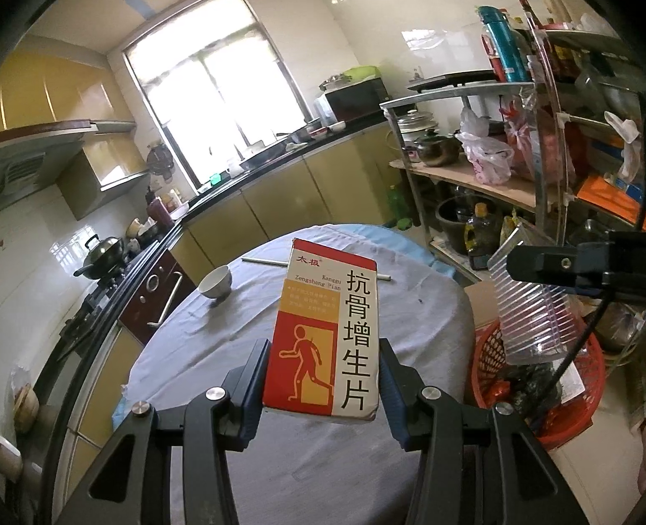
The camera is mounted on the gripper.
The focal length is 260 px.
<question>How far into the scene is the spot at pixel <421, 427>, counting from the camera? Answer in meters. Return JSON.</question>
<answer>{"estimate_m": 0.063}</answer>
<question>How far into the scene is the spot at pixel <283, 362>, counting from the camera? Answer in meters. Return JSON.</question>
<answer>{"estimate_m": 0.091}</answer>
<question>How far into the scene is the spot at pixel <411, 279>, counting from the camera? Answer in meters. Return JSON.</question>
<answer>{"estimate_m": 0.430}</answer>
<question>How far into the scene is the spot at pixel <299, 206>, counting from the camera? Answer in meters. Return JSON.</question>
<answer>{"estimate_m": 1.582}</answer>
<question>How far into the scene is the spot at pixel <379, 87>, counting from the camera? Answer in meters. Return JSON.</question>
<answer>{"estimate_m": 1.474}</answer>
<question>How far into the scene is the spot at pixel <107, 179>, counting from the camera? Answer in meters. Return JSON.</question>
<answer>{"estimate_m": 1.111}</answer>
